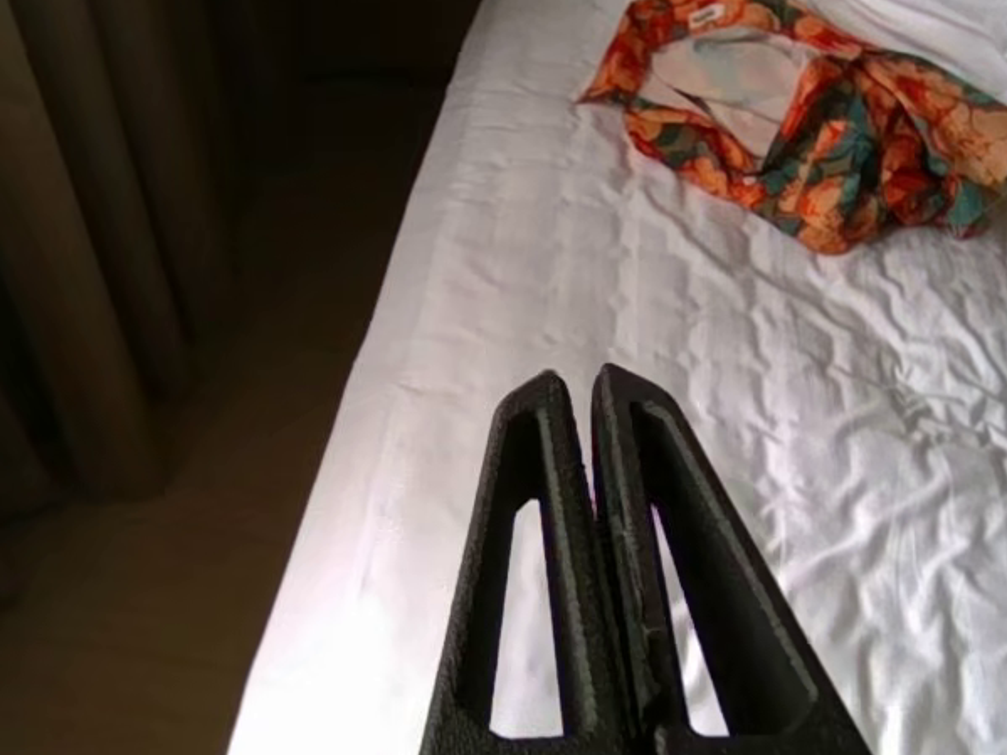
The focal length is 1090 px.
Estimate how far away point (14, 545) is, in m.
1.569
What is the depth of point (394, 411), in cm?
92.3
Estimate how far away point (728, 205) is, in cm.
108.8
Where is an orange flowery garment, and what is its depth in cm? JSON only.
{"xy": [801, 120], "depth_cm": 103.3}
